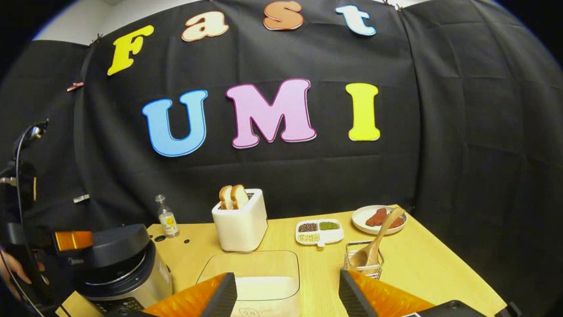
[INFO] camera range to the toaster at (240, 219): 56.9 centimeters
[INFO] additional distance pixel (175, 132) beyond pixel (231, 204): 21.9 centimeters
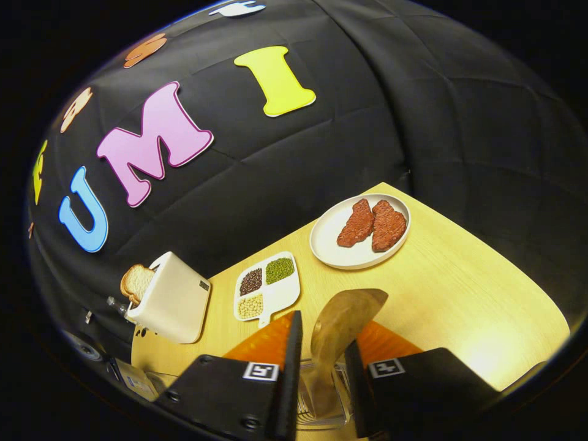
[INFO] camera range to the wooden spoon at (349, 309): 8.1 centimeters
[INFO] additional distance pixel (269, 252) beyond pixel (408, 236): 18.7 centimeters
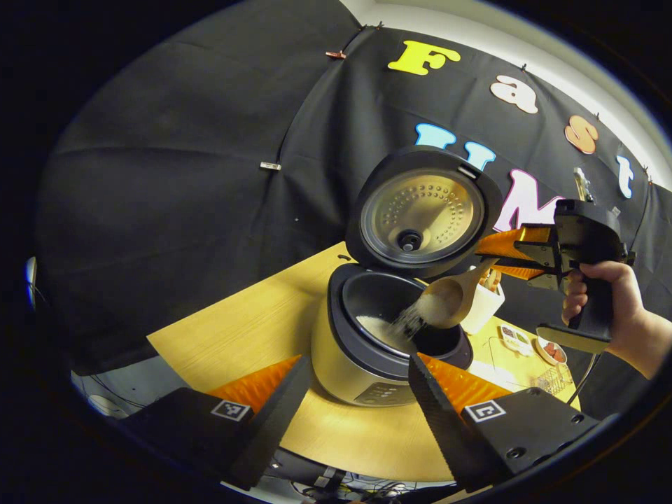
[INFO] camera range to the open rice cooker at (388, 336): 37.7 centimeters
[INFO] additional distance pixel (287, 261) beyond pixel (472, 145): 38.0 centimeters
